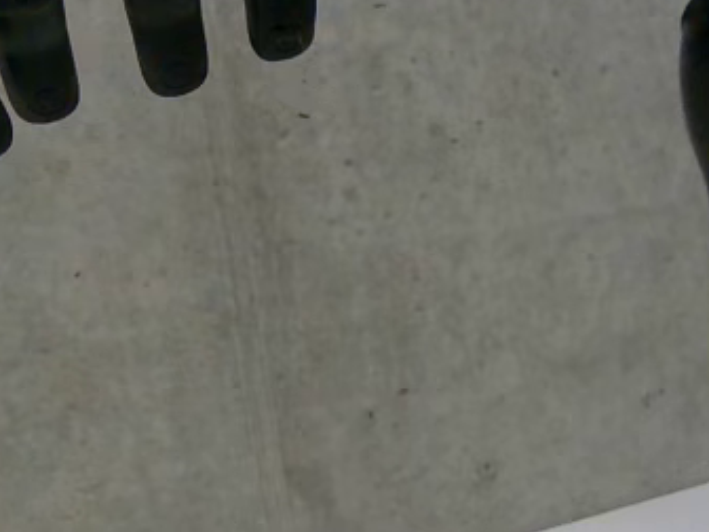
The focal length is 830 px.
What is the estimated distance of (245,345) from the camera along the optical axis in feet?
2.355

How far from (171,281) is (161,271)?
0.041ft

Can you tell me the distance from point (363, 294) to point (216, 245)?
0.469 feet

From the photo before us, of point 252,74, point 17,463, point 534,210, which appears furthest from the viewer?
point 534,210

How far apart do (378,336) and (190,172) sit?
0.224 m

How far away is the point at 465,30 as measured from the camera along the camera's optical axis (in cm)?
80.9

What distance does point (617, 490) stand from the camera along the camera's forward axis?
0.859m

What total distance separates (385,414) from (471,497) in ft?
0.412

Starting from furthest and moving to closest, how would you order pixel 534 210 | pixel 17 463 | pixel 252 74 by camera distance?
pixel 534 210
pixel 252 74
pixel 17 463

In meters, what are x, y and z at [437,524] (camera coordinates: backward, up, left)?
(-0.780, -0.249, -0.080)

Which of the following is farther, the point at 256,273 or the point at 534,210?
the point at 534,210

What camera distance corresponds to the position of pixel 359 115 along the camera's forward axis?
2.512 feet

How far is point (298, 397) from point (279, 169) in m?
0.202

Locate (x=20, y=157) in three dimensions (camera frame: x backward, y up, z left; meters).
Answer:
(-0.654, 0.086, 0.265)

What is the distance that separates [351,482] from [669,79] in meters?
0.529

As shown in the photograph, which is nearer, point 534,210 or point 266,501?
point 266,501

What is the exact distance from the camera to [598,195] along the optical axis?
0.861m

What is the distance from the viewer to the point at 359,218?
30.00 inches

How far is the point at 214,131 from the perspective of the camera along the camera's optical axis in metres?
0.715

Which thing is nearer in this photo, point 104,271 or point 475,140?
point 104,271

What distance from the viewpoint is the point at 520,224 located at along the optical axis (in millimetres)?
825

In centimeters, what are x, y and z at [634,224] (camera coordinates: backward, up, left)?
(-87.6, 4.0, -28.5)

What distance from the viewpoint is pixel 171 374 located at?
2.271ft
